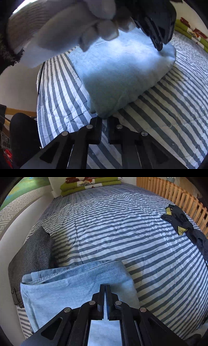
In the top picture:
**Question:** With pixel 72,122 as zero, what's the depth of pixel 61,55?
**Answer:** 0.199 m

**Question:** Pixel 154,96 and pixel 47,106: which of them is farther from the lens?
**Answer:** pixel 47,106

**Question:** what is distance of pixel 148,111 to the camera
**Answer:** 0.119 m

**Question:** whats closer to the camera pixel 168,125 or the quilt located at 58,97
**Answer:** pixel 168,125

